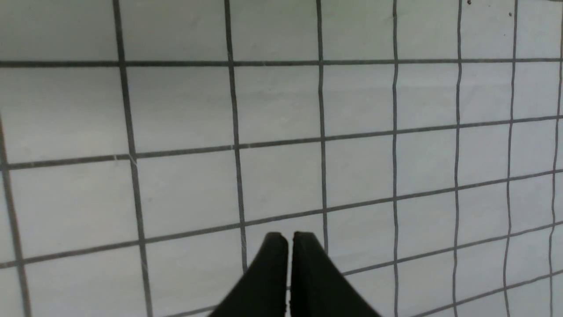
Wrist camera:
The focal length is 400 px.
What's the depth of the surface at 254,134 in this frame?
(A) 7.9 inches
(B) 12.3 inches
A
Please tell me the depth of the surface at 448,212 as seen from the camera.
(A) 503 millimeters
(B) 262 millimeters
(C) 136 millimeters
B
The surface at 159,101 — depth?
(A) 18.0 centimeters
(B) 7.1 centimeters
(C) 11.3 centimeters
A
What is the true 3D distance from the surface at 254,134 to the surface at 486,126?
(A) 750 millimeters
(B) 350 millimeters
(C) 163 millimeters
C
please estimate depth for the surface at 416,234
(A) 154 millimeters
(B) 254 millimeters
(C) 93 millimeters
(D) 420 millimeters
B
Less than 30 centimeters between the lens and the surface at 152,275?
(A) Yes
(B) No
A
